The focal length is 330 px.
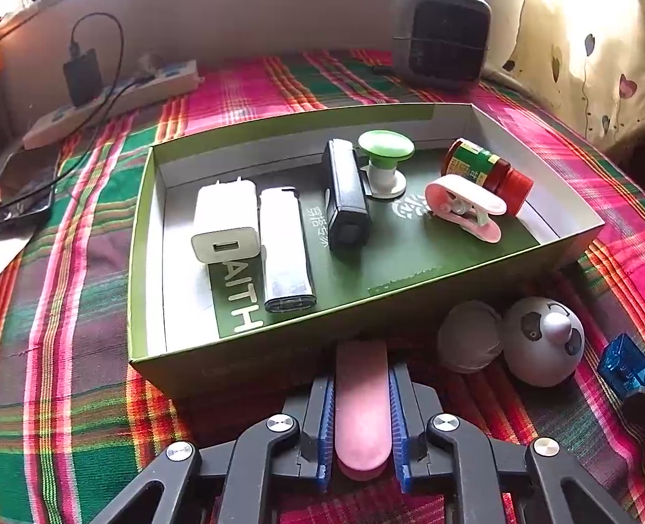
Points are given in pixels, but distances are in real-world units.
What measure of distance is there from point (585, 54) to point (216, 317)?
655mm

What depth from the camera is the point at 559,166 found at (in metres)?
0.248

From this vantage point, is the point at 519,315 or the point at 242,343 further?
the point at 519,315

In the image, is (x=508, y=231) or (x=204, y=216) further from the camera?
(x=508, y=231)

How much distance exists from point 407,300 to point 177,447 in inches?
3.48

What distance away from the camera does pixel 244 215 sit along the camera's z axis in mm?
154

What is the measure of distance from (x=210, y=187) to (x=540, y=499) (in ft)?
0.616

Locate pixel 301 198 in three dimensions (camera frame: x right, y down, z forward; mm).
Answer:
(-13, -38, 193)

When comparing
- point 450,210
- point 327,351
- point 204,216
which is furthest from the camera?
point 450,210

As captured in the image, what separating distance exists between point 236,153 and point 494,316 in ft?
0.578

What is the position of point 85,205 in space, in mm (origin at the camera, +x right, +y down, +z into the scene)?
(-179, -44, 199)

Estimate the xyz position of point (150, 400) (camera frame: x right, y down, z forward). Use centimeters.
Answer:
(-7.3, 5.6, 11.5)

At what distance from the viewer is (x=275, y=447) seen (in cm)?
7.1

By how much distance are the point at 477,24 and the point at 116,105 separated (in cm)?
43.5

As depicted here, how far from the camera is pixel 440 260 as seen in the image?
0.163 metres

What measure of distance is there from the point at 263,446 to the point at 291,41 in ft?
1.762

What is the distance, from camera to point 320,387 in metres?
0.095

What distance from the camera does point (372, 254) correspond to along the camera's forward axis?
0.165 meters

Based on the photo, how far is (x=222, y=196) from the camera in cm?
16.4

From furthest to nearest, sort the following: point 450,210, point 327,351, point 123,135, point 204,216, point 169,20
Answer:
1. point 169,20
2. point 123,135
3. point 450,210
4. point 204,216
5. point 327,351

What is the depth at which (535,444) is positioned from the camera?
0.059 metres

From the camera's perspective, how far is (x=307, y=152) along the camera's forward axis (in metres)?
0.216

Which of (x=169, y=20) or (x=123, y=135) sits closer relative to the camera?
(x=123, y=135)
